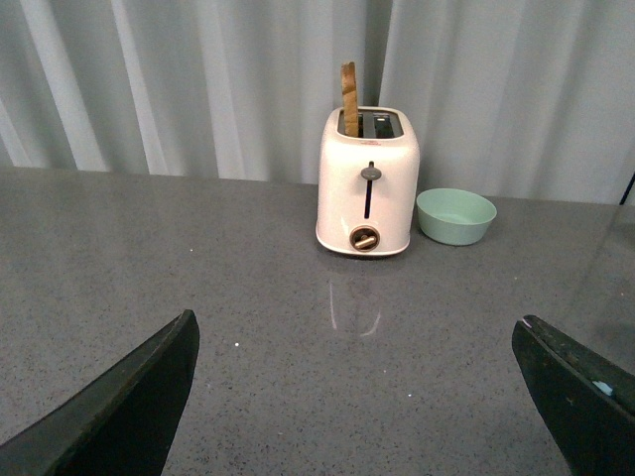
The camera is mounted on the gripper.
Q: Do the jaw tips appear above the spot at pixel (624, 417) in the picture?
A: Yes
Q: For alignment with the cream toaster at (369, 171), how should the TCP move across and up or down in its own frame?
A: 5.3 centimeters to the right / 9.0 centimeters down
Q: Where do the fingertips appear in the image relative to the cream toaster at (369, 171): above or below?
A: Below
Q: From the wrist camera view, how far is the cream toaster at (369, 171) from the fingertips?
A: Approximately 38.3 centimeters
